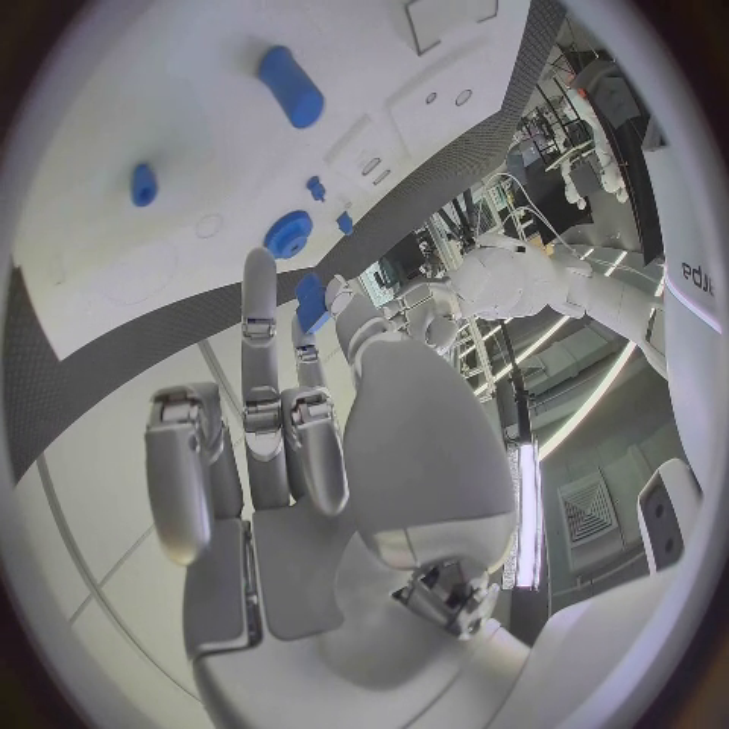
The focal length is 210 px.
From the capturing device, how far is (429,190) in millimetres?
374

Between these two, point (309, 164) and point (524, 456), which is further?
point (524, 456)

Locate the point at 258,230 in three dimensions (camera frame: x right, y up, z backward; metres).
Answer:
(-0.103, 0.113, -0.184)

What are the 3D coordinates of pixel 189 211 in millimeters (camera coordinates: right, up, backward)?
(-121, 89, -103)

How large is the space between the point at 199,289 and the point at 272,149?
15.4cm

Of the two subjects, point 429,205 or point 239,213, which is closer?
point 239,213

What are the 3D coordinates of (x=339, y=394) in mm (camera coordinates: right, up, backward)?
(-122, -162, -1412)

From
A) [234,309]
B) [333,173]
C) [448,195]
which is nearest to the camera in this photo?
[333,173]

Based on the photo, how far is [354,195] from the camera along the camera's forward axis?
24.0 centimetres

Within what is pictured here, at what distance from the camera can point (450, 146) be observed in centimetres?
23.5

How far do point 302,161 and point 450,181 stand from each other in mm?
408

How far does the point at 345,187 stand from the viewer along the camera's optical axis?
0.697ft

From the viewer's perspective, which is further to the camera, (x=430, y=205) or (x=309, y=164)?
(x=430, y=205)

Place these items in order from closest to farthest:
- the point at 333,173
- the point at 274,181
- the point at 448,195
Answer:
1. the point at 274,181
2. the point at 333,173
3. the point at 448,195

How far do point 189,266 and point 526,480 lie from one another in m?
0.847

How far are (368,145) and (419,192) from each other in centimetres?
26.3

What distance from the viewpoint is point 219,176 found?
0.100 m

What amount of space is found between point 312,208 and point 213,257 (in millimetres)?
120

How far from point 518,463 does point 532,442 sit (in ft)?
0.245

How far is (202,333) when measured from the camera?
29.3cm

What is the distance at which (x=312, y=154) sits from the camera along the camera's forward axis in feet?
0.452

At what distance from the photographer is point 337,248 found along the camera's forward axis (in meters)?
0.395

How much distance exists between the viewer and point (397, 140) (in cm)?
16.7
